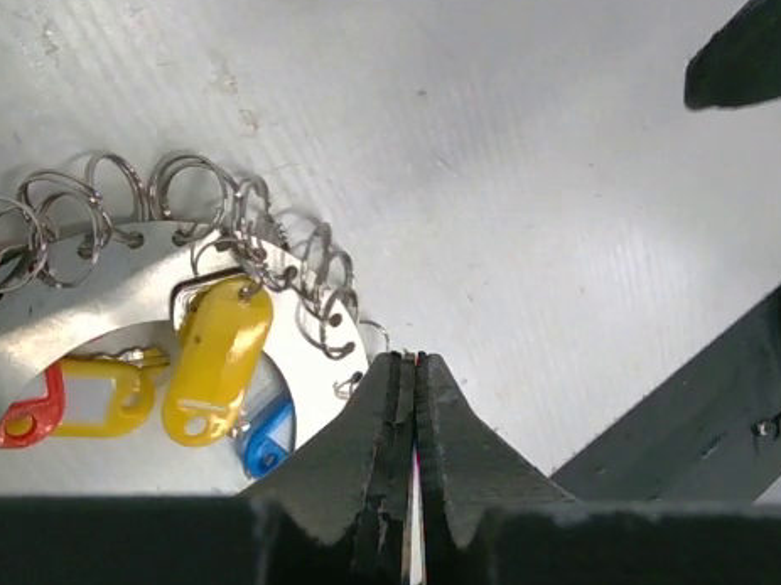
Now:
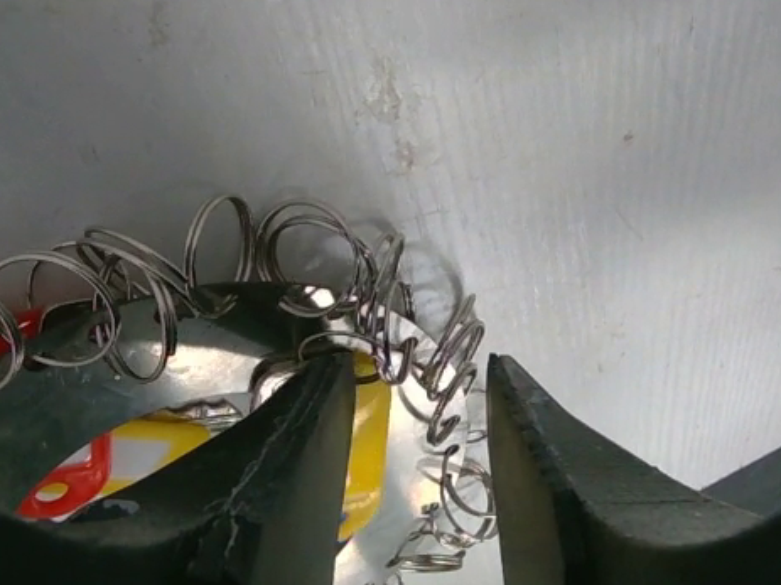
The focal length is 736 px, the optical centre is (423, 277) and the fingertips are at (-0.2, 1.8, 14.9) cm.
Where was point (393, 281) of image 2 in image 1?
[265, 220]
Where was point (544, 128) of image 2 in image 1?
[352, 92]
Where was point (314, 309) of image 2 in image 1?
[205, 241]
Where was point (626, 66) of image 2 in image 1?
[401, 39]
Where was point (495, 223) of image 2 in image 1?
[337, 171]
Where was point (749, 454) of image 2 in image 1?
[644, 384]
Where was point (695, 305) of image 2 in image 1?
[535, 235]
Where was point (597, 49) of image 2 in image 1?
[374, 28]
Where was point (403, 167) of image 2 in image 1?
[251, 130]
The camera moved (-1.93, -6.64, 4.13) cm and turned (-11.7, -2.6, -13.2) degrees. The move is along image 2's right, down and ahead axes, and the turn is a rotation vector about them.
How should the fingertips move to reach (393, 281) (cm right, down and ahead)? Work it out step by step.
Same point in image 1: (265, 220)
Lens distortion: small
Corrected for the turn = (265, 220) rotated by (11.7, 2.6, 13.2) degrees = (329, 34)
Parallax in y = 34 − 281 = -247 px
Pixels from centre = 34 − 277 = -243 px
Depth = (focal length × move down − pixels from centre × move ahead) / parallax = (736 × (-6.64) − (-243) × 4.13) / (-247) = (-4887.04 − (-1003.59)) / (-247) = -3883.45 / (-247) = 15.7 cm
Right of the camera = (x − centre x) × depth / focal length = (393 − 423) × 15.7 / 736 = -0.6 cm
Down from the camera = (y − centre y) × depth / focal length = (281 − 277) × 15.7 / 736 = 0.1 cm
Offset = (right, down, depth) − fingertips = (-0.6, 0.1, 15.7) − (-0.2, 1.8, 14.9) = (-0.4, -1.7, 0.8) cm
Between the fingers? no
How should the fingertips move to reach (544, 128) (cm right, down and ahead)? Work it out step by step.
Same point in image 1: (352, 92)
Lens distortion: small
Corrected for the turn = (352, 92) rotated by (11.7, 2.6, 13.2) degrees = (447, -86)
Parallax in y = -86 − 128 = -214 px
Pixels from centre = -86 − 277 = -363 px
Depth = (focal length × move down − pixels from centre × move ahead) / parallax = (736 × (-6.64) − (-363) × 4.13) / (-214) = (-4887.04 − (-1499.19)) / (-214) = -3387.85 / (-214) = 15.8 cm
Right of the camera = (x − centre x) × depth / focal length = (544 − 423) × 15.8 / 736 = 2.6 cm
Down from the camera = (y − centre y) × depth / focal length = (128 − 277) × 15.8 / 736 = -3.2 cm
Offset = (right, down, depth) − fingertips = (2.6, -3.2, 15.8) − (-0.2, 1.8, 14.9) = (2.8, -5.0, 0.9) cm
Between the fingers? no
